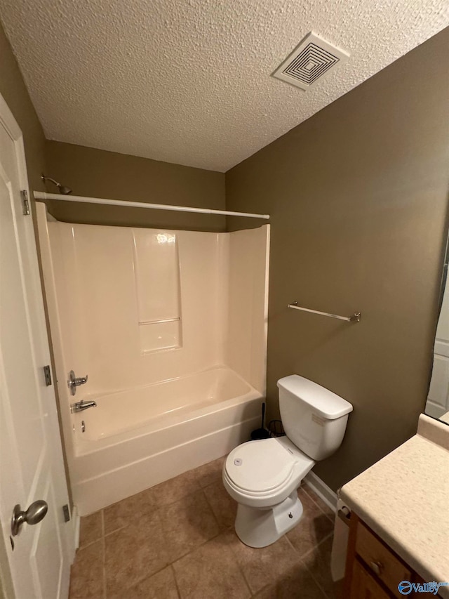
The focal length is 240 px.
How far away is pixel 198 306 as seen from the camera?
8.05 feet

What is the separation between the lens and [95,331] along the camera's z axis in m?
2.05

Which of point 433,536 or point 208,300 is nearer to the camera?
point 433,536

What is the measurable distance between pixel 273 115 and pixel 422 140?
0.81 metres

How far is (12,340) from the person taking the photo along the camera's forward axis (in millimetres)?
727

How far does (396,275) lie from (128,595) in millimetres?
1952

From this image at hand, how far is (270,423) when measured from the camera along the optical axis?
6.67ft

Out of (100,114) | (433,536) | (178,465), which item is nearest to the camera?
(433,536)

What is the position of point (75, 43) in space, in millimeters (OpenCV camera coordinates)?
(-577, -988, 940)

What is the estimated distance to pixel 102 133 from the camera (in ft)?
5.40

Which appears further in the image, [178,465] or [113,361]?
[113,361]

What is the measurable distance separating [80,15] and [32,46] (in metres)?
0.29

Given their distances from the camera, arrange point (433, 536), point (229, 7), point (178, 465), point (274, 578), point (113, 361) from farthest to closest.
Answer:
point (113, 361)
point (178, 465)
point (274, 578)
point (229, 7)
point (433, 536)

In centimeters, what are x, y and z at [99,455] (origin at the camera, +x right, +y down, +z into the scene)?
(-77, 96, 150)

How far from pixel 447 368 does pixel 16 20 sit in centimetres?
206

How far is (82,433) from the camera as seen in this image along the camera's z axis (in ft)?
5.65

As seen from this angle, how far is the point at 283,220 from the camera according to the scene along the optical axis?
68.9 inches

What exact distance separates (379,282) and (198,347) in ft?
5.82

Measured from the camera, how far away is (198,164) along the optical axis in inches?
86.9

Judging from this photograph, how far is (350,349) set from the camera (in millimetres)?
1339

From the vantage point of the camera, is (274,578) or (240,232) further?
(240,232)

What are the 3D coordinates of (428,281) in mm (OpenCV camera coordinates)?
(853, -73, 1018)

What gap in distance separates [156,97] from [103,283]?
137cm
